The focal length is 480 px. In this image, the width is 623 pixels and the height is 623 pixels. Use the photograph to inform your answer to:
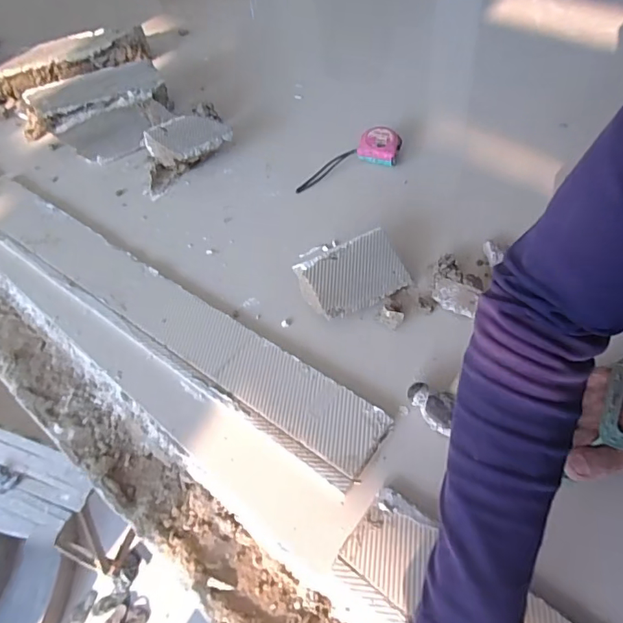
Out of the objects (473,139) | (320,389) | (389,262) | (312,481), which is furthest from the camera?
(473,139)

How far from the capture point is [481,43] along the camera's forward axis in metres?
1.031

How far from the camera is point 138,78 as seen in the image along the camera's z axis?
90.3cm

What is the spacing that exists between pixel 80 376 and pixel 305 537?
0.400 meters

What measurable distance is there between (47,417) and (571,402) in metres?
0.640

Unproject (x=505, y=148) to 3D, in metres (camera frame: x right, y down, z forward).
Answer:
(0.324, -0.270, 0.752)

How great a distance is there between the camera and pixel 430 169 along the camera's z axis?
2.464ft

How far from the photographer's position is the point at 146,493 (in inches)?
23.90

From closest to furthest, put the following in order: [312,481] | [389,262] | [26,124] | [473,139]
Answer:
1. [312,481]
2. [389,262]
3. [473,139]
4. [26,124]

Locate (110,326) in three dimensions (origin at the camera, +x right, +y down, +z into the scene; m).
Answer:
(-0.259, 0.017, 0.655)

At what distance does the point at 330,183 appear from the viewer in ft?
2.499

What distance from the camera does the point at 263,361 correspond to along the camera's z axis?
588mm

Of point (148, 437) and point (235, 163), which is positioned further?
point (235, 163)

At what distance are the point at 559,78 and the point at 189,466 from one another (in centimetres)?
106.9

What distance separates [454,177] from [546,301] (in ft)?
1.639

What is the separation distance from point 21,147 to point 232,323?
2.024 ft

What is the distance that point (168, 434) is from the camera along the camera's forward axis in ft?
1.880

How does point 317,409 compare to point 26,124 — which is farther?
point 26,124

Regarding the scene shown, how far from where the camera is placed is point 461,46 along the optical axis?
1170 mm

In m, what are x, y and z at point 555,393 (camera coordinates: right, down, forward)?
(0.157, 0.052, 0.299)

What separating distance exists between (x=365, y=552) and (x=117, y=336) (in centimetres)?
40.1

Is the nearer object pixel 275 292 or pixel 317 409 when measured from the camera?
pixel 317 409

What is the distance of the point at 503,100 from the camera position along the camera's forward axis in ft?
3.438
